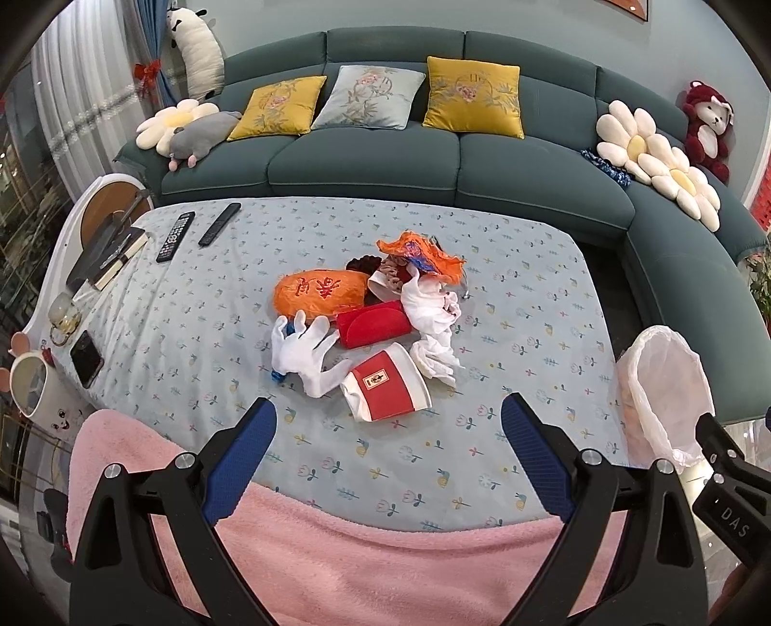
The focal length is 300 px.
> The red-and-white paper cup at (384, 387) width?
Maybe 8.7cm.
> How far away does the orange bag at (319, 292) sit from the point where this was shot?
The orange bag at (319, 292) sits about 41.2cm away.
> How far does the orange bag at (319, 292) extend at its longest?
Roughly 14.2cm.
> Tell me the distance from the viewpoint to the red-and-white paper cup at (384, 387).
33.3cm from the camera.
